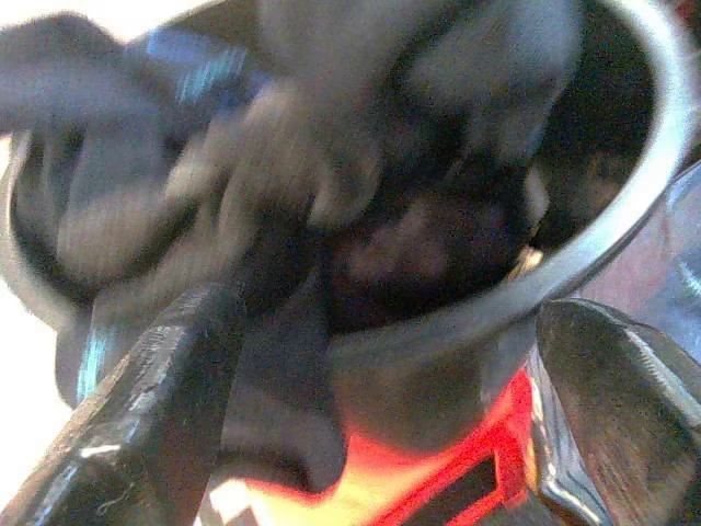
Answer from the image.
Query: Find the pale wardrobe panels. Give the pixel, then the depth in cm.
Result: I don't see any pale wardrobe panels in this image.
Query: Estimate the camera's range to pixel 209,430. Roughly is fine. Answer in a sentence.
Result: Pixel 209,430 is at a depth of 8 centimeters.
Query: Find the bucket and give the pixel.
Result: 613,241
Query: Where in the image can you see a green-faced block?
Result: I don't see the green-faced block anywhere in the frame.
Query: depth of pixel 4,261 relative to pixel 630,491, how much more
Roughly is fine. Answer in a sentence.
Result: Pixel 4,261 sits deeper in the scene than pixel 630,491, by 8 centimeters.
